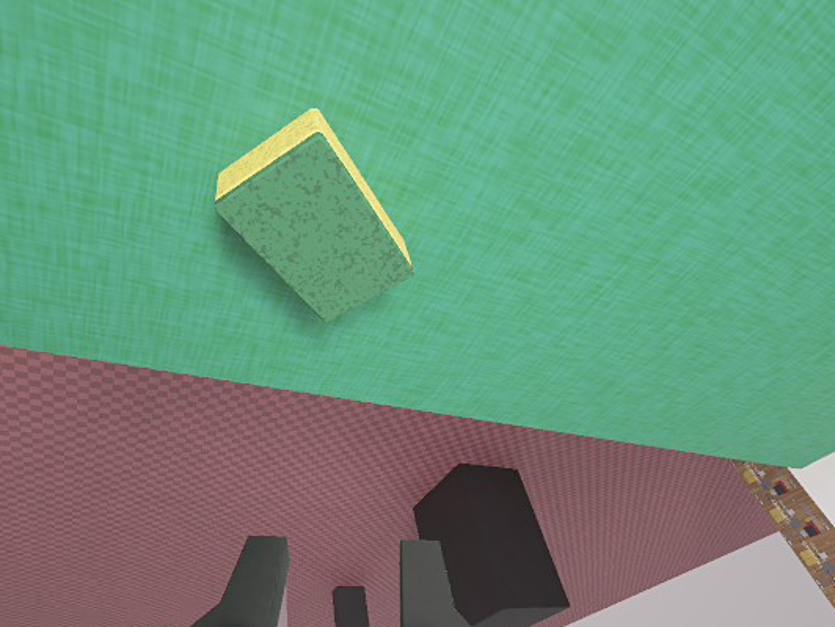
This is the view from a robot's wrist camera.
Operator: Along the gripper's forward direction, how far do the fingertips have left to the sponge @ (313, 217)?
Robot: 15.8 cm
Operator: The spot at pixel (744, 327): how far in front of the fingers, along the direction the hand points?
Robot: 29.1 cm
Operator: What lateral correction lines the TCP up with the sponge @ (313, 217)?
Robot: left: 2.7 cm
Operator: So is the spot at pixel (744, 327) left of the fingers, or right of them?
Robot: right
